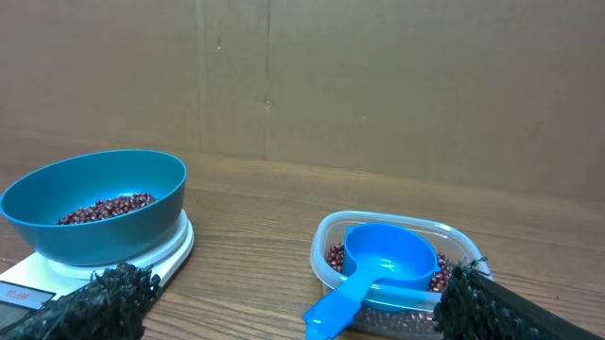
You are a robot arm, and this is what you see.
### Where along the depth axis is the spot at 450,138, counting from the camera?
22.7 in

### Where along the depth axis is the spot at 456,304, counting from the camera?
3.5 in

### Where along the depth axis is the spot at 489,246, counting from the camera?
16.7 in

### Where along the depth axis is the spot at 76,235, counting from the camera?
10.1 in

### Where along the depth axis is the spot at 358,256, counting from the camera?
12.7 in

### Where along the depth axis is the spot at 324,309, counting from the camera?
8.2 in

